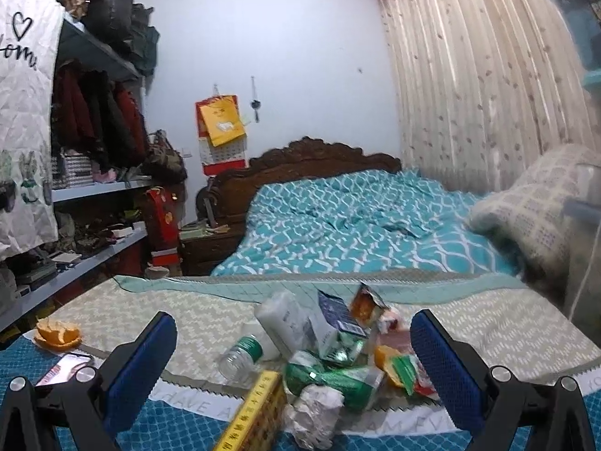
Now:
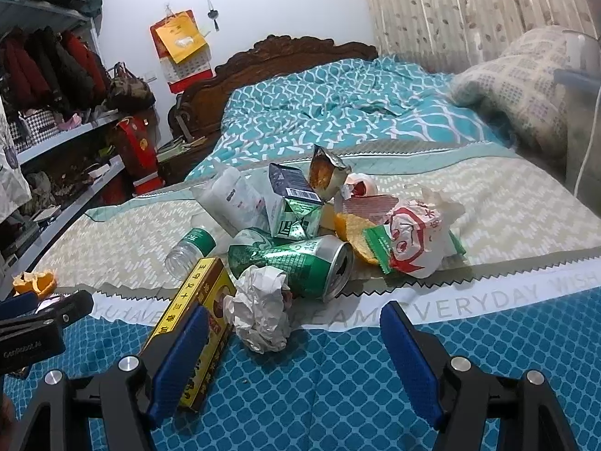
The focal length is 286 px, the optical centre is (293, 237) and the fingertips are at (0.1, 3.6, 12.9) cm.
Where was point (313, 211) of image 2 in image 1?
[357, 342]
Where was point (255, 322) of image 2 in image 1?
[312, 428]
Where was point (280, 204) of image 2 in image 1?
[334, 335]
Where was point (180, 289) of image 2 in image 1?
[249, 394]
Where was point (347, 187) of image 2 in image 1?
[384, 323]
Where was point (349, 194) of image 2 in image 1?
[385, 329]
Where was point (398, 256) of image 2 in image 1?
[422, 383]
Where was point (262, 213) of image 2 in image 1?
[306, 334]
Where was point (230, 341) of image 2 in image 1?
[279, 438]
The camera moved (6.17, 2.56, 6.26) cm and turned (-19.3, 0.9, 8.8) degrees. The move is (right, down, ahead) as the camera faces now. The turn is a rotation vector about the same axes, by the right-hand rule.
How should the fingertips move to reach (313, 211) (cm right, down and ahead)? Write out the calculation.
In image 1: (357, 342)
Lens distortion: too large to triangulate
Estimated depth: about 27.5 cm
Right of the camera = (x - centre x) * depth / focal length = (313 - 293) * 27.5 / 286 = 1.9 cm
Down from the camera = (y - centre y) * depth / focal length = (211 - 237) * 27.5 / 286 = -2.5 cm
From the fingertips = (right, down, depth) - fingertips = (1.9, -2.5, 27.5) - (0.1, 3.6, 12.9) = (1.8, -6.1, 14.6) cm
Would the fingertips close on that exact spot? no
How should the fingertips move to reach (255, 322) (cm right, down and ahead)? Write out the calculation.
In image 1: (312, 428)
Lens distortion: too large to triangulate
Estimated depth: about 19.6 cm
Right of the camera: about -2.7 cm
Down from the camera: about 6.1 cm
From the fingertips = (right, down, depth) - fingertips = (-2.7, 6.1, 19.6) - (0.1, 3.6, 12.9) = (-2.8, 2.5, 6.7) cm
Would the fingertips close on that exact spot? no
